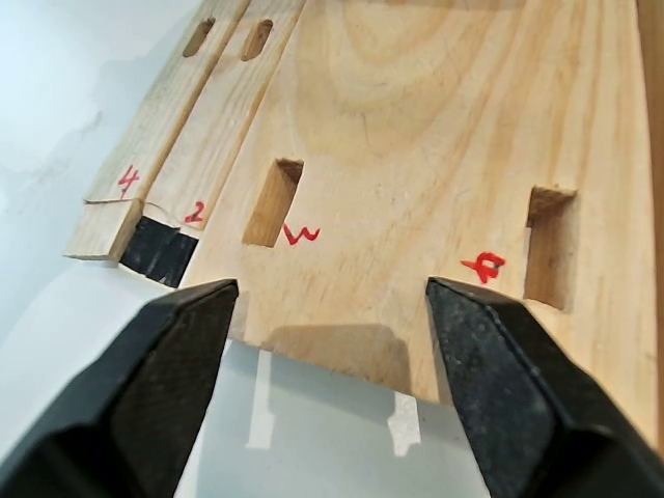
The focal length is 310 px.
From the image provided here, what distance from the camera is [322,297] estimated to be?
10.4 cm

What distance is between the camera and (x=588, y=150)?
103mm

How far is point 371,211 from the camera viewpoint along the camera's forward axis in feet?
0.360

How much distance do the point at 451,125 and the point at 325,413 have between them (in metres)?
0.116

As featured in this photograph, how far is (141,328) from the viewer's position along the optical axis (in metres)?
0.064

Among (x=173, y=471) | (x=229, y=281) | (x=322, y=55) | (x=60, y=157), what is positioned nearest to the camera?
(x=173, y=471)

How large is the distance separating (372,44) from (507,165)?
8.1 centimetres

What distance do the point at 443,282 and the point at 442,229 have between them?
2.4 cm

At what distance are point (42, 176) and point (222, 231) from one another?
15.4 cm

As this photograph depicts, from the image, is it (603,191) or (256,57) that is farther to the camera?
(256,57)

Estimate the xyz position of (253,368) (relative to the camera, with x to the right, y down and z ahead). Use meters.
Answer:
(-0.032, 0.042, 0.131)

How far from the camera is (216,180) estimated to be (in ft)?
0.434

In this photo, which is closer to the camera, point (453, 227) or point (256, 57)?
point (453, 227)

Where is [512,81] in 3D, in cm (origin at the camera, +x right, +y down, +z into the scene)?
(6.5, -6.7, 11.4)

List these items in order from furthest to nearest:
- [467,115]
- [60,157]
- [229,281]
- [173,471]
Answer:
[60,157] > [467,115] > [229,281] > [173,471]

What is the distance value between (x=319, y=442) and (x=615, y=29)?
0.192 meters

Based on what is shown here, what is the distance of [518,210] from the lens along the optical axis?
0.329 feet

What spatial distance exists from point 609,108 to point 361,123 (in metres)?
0.085

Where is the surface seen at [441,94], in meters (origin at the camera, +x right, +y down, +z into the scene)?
(0.041, -0.065, 0.119)

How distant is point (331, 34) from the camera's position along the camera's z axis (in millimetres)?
146

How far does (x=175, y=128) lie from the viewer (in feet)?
0.503

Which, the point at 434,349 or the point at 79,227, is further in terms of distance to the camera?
the point at 79,227

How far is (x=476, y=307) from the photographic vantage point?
70mm
